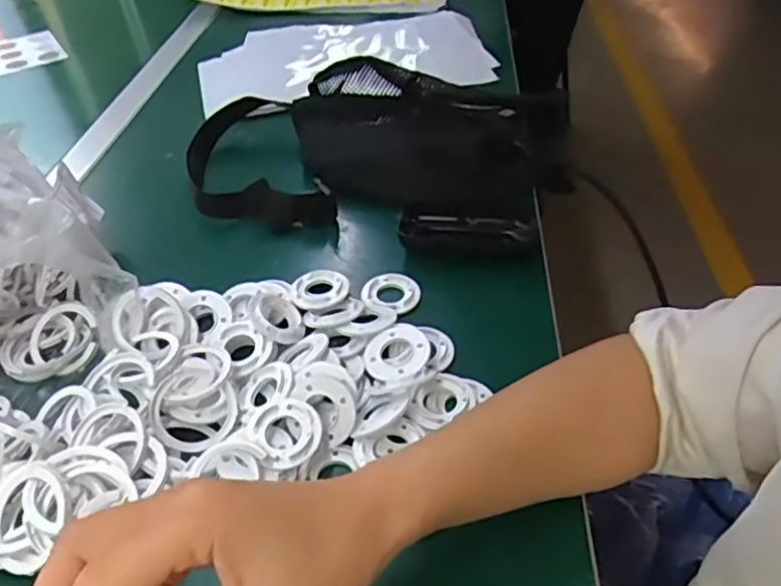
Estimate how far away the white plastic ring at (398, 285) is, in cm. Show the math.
Endpoints: (360, 293), (421, 293)
Real span: about 4.7 cm
Span in the image = 421 - 360 = 61 px
Focal length: about 620 px
Distance from the camera = focal length * real span / span in the image = 620 * 4.7 / 61 = 47.8 cm
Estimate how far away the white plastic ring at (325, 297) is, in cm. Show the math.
Endpoints: (291, 290), (349, 290)
Real span: about 4.4 cm
Span in the image = 349 - 291 = 58 px
Distance from the camera = focal length * real span / span in the image = 620 * 4.4 / 58 = 47.0 cm
